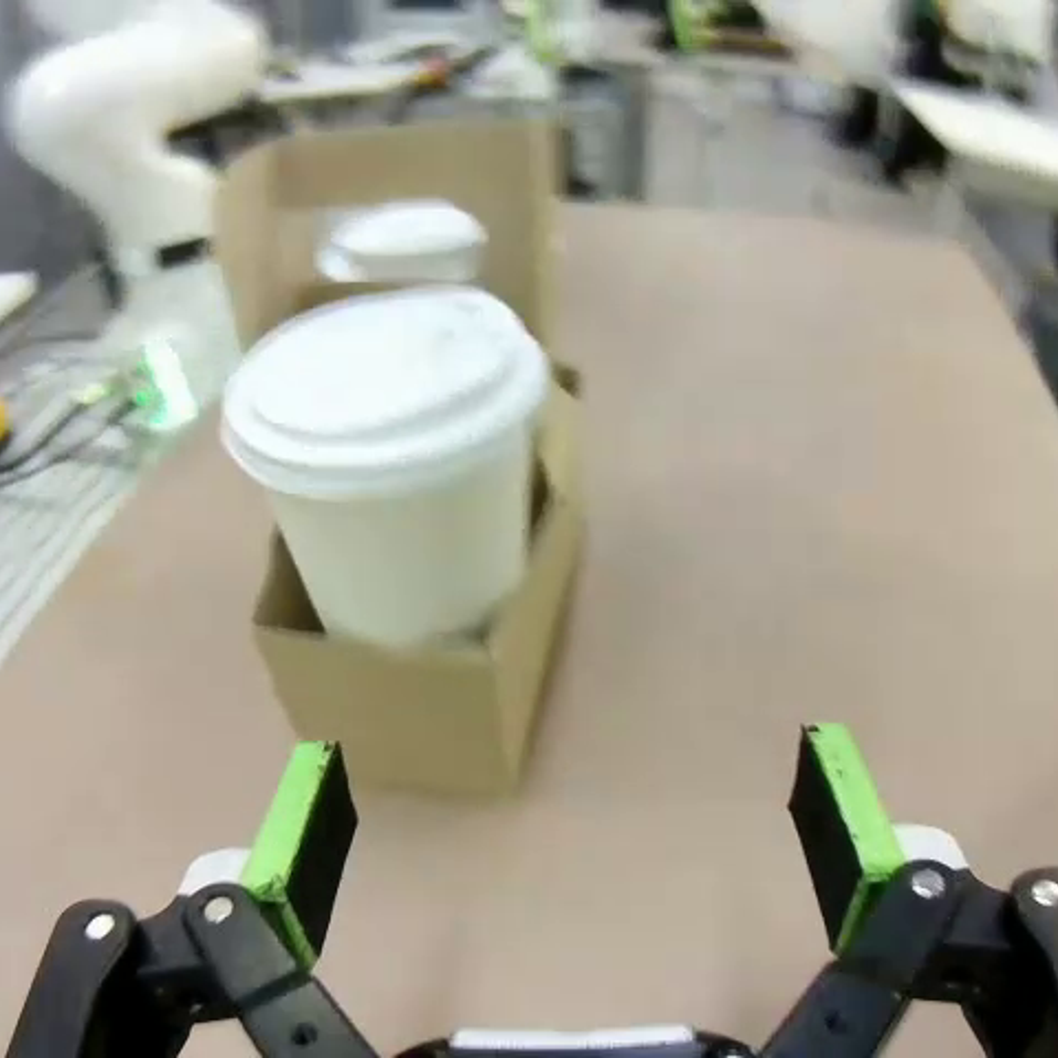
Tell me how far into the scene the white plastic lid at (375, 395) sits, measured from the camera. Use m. 0.193 m
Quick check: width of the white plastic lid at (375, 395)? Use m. 0.086 m
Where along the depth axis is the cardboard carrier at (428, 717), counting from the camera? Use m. 0.264 m
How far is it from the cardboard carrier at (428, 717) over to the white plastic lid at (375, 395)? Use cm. 11.8 cm
